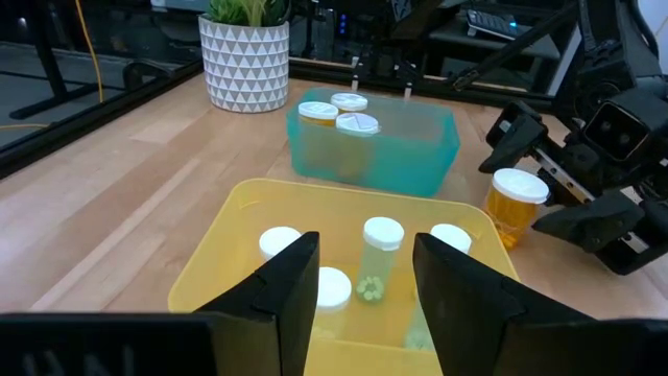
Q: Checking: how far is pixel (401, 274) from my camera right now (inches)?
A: About 11.1 in
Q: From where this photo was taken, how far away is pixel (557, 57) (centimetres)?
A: About 88.9 cm
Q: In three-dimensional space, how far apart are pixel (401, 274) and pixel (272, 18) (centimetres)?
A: About 40.7 cm
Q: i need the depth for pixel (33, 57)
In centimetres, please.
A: About 331.4 cm
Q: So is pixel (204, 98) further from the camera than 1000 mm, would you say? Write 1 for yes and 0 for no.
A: 0
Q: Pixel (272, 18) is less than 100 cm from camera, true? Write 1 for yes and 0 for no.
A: 1
